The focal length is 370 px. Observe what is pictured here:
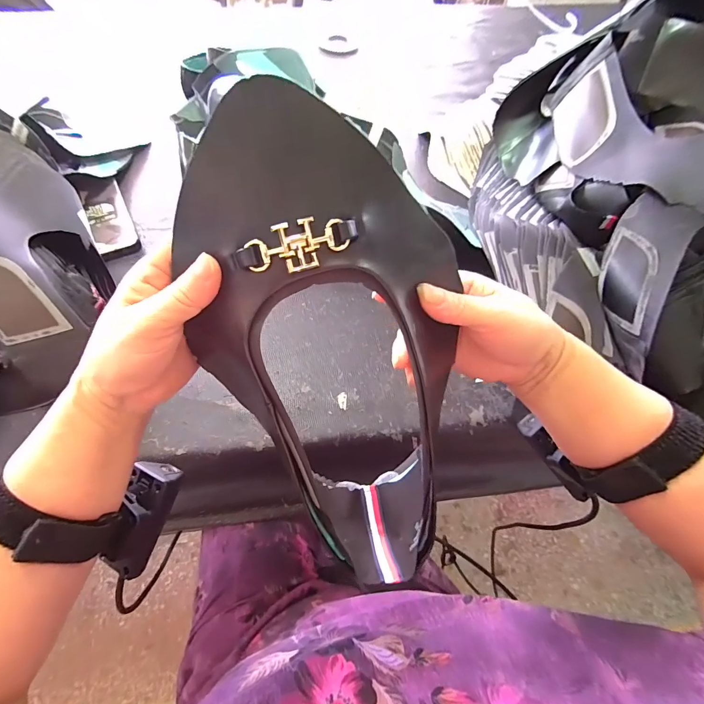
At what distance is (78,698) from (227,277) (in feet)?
3.607

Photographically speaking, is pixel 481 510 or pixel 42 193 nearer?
pixel 42 193

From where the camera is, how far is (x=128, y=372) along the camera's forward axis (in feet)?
0.594

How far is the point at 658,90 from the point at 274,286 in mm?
431

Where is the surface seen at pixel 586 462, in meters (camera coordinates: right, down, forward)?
(0.151, 0.073, 0.256)

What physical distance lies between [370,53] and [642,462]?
0.918 meters

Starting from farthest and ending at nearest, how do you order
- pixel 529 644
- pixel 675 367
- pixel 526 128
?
pixel 526 128
pixel 675 367
pixel 529 644

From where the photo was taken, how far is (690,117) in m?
0.371

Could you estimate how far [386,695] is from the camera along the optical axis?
192 millimetres

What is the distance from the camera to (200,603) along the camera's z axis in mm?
355

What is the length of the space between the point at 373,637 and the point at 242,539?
0.207 m

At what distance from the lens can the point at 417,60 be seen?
2.634ft

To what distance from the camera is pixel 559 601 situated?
924 millimetres

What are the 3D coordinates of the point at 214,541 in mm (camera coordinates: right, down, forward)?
(-151, 206, 382)

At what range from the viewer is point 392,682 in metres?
0.197

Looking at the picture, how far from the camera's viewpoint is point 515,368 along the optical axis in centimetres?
24.7

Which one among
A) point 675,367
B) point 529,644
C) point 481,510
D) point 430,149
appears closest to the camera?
point 529,644

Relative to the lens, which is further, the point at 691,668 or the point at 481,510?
the point at 481,510

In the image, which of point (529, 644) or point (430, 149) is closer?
point (529, 644)

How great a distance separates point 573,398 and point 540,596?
36.78 inches

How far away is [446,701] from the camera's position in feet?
0.614

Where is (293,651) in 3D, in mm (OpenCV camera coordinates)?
(-39, 191, 227)

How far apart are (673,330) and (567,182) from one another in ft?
0.548
